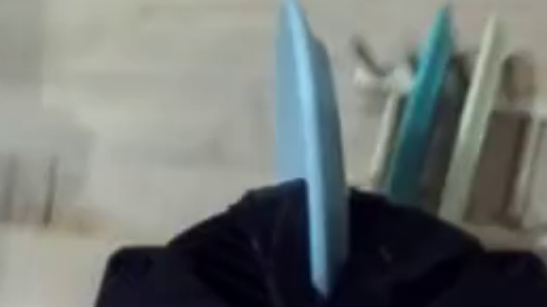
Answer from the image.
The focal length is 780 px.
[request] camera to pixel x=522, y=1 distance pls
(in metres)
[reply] That's 0.43 m.
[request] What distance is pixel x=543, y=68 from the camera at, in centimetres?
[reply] I'd say 42 cm.
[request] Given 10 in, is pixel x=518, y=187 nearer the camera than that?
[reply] no
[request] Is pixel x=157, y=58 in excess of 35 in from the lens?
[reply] no
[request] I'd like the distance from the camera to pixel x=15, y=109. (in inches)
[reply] Close to 21 in.
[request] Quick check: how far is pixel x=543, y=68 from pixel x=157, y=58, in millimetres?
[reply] That's roughly 239 mm.
